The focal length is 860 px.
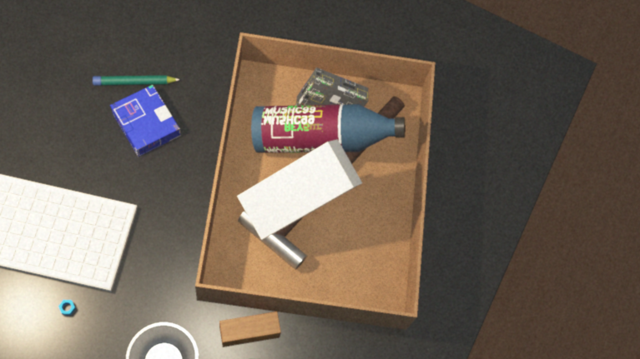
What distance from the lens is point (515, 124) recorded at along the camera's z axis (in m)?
1.379

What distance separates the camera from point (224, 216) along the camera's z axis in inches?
49.81

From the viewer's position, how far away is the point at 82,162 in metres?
1.278

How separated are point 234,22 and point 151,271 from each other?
1.428 ft

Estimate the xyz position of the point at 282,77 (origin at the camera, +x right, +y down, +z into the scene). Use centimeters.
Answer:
(-5.9, -16.2, 136.5)

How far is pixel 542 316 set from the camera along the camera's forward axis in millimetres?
1989

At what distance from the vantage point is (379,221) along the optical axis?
1.288 metres

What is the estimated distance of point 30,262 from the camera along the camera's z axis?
47.06 inches

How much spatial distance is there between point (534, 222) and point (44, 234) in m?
1.250

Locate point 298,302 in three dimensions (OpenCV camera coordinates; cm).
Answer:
(-2.9, 16.7, 116.5)

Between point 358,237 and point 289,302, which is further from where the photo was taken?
point 358,237

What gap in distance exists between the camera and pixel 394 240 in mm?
1279

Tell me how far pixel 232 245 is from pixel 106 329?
0.211 metres

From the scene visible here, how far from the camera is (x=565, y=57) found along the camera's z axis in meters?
1.438

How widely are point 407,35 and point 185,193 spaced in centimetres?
45.4
